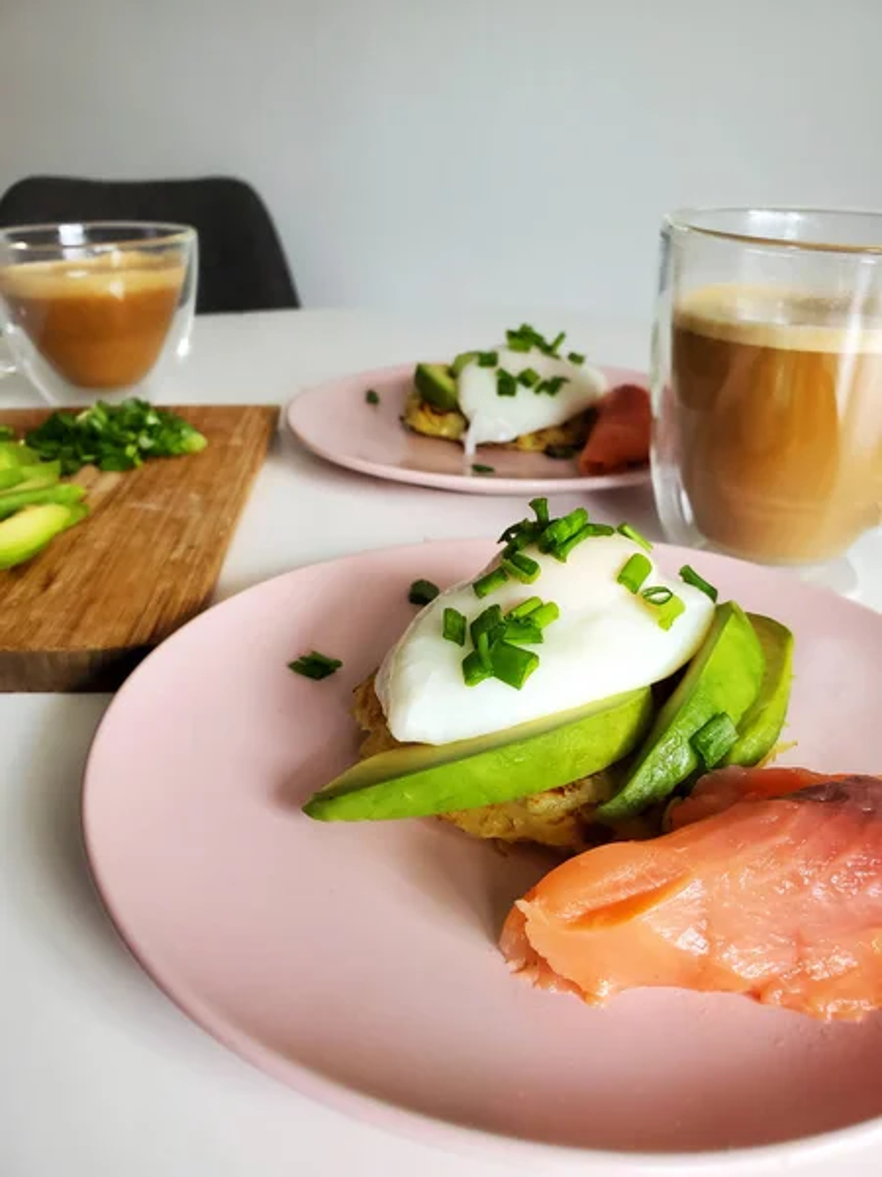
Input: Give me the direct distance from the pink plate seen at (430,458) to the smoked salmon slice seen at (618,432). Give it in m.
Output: 0.123 m
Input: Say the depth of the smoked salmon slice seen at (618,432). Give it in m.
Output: 0.921 m
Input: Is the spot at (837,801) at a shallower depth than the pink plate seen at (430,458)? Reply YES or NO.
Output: YES
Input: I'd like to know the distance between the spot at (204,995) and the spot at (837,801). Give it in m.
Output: 0.238 m
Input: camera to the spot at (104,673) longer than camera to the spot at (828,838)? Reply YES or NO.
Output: YES
